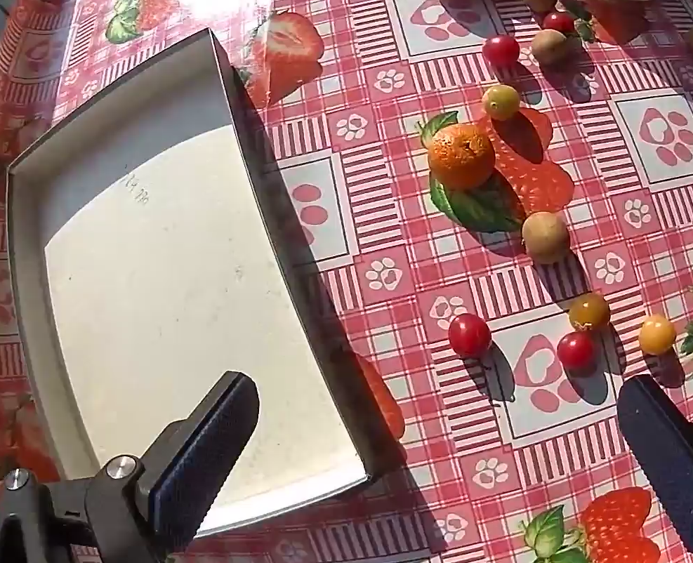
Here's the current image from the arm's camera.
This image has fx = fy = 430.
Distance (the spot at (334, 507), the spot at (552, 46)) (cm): 30.8
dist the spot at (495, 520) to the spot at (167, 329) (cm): 22.3
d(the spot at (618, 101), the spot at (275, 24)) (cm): 25.2
